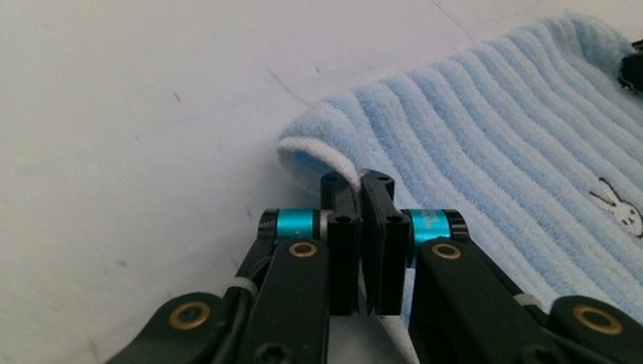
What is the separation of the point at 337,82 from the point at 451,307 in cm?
12.4

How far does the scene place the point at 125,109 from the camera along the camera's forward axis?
12.0cm

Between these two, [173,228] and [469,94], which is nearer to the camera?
[173,228]

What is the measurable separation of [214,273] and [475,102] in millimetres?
149

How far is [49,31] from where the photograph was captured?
0.425ft

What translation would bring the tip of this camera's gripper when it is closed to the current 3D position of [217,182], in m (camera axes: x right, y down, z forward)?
(-0.046, -0.007, 0.001)

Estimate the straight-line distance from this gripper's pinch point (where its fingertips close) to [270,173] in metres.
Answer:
0.030

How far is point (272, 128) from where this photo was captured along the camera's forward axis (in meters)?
0.133

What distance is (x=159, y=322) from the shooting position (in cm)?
5.3

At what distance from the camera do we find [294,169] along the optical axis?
0.104 m

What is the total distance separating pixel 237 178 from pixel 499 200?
0.103 metres

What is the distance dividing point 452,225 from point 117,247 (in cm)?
9.3

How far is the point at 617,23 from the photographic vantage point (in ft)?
0.999

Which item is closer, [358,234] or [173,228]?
[358,234]

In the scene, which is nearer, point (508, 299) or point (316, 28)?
point (508, 299)

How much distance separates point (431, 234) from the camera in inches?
3.11

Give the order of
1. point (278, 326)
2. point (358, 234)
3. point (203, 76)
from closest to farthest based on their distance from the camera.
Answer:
point (278, 326), point (358, 234), point (203, 76)

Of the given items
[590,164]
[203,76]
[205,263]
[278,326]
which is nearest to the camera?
[278,326]

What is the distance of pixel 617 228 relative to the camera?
6.00 inches

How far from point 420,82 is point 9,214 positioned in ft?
0.543

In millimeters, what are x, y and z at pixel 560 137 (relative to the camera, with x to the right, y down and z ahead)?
(128, -24, 176)

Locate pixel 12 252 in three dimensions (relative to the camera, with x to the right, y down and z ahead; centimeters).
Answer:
(-8.3, 1.9, 8.8)

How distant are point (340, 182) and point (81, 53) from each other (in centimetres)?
11.6

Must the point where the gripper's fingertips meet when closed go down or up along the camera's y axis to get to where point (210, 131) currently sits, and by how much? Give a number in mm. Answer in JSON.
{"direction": "up", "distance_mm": 27}

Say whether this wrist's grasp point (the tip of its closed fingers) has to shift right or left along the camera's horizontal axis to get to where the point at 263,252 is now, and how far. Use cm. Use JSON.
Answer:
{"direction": "left", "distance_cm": 2.3}

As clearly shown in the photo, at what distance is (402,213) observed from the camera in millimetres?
84

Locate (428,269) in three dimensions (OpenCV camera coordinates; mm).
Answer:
(21, 18, 66)
